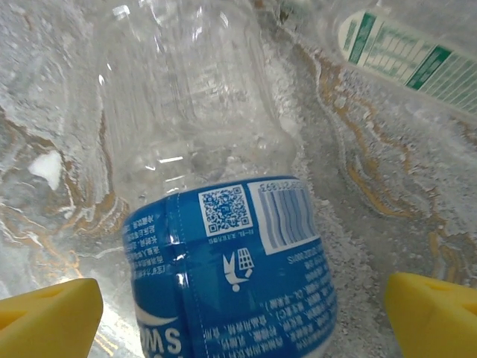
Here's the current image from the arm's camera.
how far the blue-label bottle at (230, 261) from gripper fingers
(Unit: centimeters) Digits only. 3.0
